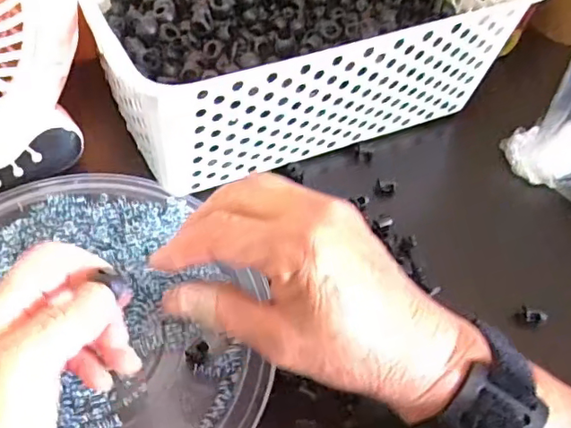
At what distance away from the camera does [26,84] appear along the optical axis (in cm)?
35.9

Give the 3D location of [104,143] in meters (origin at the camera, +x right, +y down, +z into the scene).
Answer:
(-0.147, -0.057, 0.434)

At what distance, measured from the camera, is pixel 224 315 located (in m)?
0.25

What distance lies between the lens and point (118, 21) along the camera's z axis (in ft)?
1.37

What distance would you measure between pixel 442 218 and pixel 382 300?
30.4 cm

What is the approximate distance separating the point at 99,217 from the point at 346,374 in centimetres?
21.4

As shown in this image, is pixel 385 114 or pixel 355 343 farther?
pixel 385 114

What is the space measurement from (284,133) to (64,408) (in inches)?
9.03

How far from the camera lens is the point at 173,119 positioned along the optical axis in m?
0.33

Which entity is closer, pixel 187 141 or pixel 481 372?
pixel 481 372

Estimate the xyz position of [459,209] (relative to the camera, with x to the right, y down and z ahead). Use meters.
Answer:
(0.149, -0.003, 0.518)

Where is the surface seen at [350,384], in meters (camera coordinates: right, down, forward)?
(0.027, 0.075, 0.245)

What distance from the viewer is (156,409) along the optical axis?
378mm

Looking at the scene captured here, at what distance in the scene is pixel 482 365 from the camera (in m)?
0.25

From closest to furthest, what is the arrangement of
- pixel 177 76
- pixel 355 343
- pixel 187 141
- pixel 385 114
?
pixel 355 343, pixel 187 141, pixel 177 76, pixel 385 114

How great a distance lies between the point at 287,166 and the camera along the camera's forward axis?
1.419 ft

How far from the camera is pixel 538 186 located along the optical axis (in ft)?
1.50

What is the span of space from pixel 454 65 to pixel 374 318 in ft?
0.85

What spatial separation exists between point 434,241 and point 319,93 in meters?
0.23

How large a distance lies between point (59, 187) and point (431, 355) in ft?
0.90

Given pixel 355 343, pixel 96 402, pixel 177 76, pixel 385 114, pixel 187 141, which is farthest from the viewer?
pixel 385 114

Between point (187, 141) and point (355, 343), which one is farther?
point (187, 141)

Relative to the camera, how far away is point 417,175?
518mm
